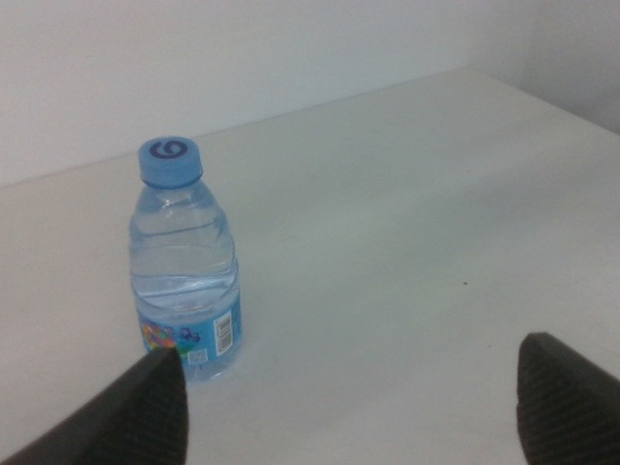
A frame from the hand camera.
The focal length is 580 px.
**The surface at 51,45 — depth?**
53.4 cm, roughly.

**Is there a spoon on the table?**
No, there isn't.

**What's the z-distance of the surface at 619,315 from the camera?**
Maybe 45.0 cm.

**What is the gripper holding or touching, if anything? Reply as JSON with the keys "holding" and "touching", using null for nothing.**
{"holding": null, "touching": null}

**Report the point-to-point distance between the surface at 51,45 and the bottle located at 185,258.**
Around 31.2 cm.

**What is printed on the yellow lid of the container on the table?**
The lid is blue, not yellow, and it has a dark swirl printed on it.

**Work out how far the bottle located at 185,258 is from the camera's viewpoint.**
About 33.4 cm.

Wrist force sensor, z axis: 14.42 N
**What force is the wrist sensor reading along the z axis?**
14.42 N

